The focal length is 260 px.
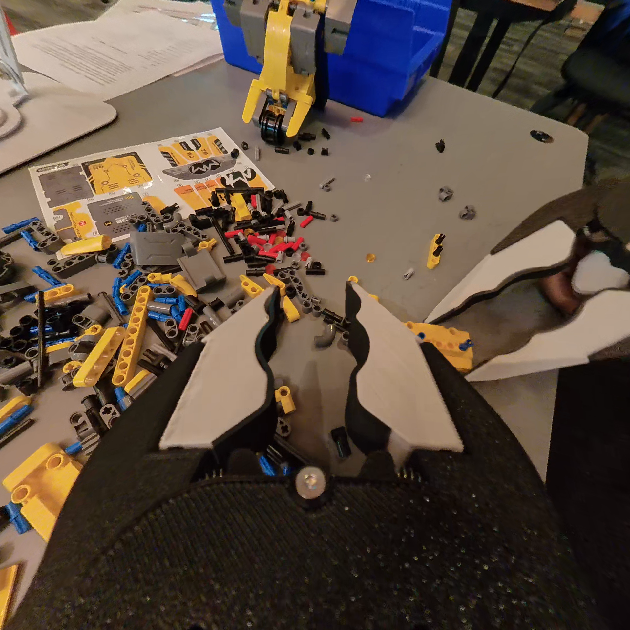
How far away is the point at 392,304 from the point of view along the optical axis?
21.4 centimetres

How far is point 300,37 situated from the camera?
24.1 cm

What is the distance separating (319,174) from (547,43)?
16.048ft

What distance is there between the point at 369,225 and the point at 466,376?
0.523 feet

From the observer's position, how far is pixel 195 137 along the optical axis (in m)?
0.301

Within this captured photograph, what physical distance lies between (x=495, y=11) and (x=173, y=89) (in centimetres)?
146.3

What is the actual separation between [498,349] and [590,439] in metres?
0.071

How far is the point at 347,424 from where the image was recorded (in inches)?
3.35

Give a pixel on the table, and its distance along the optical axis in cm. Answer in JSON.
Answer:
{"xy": [477, 177], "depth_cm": 31.9}

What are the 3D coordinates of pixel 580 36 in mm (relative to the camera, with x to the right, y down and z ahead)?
(3138, -3289, 3119)

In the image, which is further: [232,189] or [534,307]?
[232,189]

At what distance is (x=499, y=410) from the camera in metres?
0.179

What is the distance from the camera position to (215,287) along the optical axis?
20.5cm

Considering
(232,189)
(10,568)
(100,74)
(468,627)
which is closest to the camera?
(468,627)

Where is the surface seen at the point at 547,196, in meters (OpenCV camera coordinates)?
(0.275, -0.140, 0.313)

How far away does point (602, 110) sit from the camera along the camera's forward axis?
1.403 m

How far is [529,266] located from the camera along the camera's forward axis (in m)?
0.168

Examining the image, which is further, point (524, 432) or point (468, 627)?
point (524, 432)
